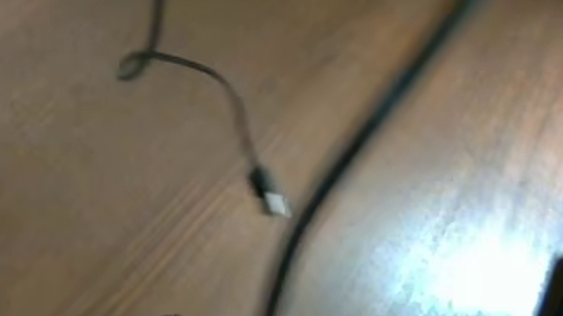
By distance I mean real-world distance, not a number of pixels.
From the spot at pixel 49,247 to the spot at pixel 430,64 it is 47.1 centimetres.
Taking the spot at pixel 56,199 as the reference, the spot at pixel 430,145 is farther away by 15.3 centimetres.
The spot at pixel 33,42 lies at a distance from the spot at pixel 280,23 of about 26.8 centimetres.
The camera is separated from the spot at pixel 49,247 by 44.6 centimetres.
